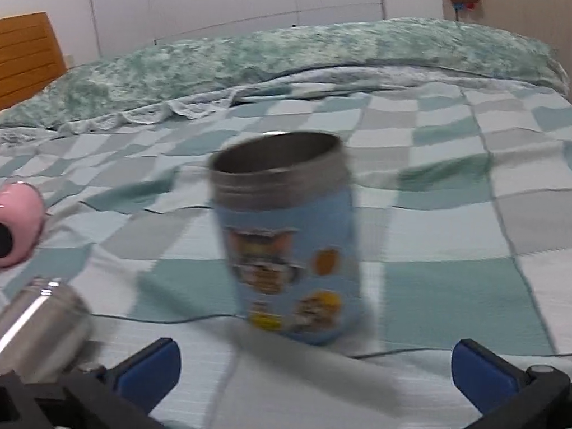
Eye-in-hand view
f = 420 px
> Suppose the pink cup at pixel (x=9, y=232) is to be moved into the blue cartoon cup at pixel (x=292, y=243)'s column of the photo. Is the needed shift toward the left?
No.
> If a radar at the camera scanned the scene, which of the pink cup at pixel (x=9, y=232) or the blue cartoon cup at pixel (x=292, y=243) would give the shorter echo delay?
The blue cartoon cup.
> Would someone who claims the pink cup at pixel (x=9, y=232) lies right of the image centre be mistaken?
Yes.
> Suppose a cable pulls the pink cup at pixel (x=9, y=232) and the blue cartoon cup at pixel (x=292, y=243) toward the lens at the same speed. Does the blue cartoon cup at pixel (x=292, y=243) arrive first?
Yes.
